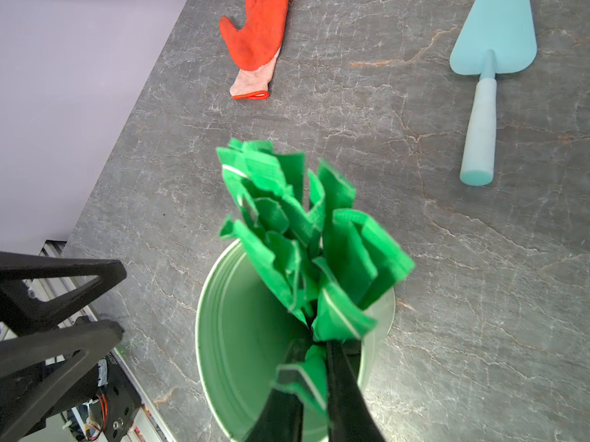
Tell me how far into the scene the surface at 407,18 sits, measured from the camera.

288mm

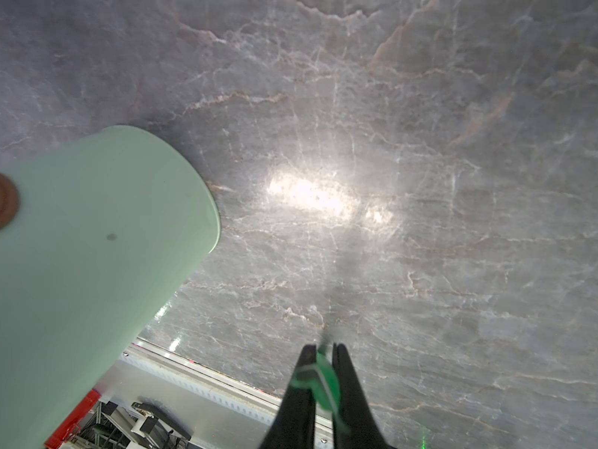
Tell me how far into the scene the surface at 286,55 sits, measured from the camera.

113mm

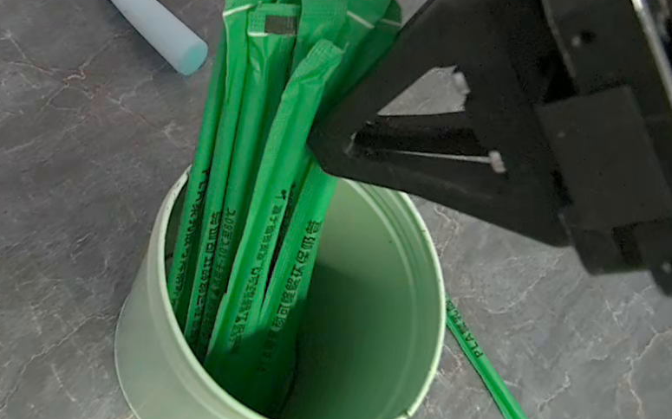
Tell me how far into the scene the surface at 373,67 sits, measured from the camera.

155mm

